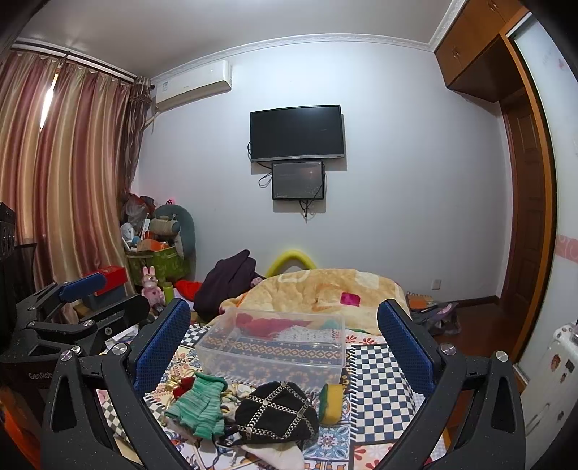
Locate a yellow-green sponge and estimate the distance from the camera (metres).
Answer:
[332,398], 0.266 metres

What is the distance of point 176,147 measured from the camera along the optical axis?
1873 mm

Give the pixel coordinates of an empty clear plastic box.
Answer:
(275, 347)

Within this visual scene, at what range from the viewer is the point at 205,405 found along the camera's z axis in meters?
0.238

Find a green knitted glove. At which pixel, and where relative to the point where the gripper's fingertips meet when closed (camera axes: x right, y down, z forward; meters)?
[199, 401], offset (-0.120, 0.193, 0.111)

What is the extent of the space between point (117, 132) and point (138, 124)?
276 millimetres

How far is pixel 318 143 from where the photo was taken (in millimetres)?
1555

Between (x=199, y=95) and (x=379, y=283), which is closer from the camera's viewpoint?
(x=379, y=283)

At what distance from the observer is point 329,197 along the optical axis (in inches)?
66.24

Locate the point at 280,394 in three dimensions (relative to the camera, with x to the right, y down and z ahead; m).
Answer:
(-0.002, 0.218, 0.262)

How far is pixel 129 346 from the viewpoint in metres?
0.066

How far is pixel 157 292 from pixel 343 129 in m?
1.684

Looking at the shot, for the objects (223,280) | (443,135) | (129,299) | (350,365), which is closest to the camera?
(129,299)

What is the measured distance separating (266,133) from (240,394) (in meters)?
1.713

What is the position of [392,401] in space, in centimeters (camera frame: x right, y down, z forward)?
(18.1, 26.5, 26.4)

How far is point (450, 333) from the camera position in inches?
47.59

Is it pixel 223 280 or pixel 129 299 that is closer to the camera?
pixel 129 299

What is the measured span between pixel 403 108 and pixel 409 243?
113.2 centimetres

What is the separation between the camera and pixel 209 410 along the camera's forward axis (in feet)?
0.768

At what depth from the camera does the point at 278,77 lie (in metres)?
1.580
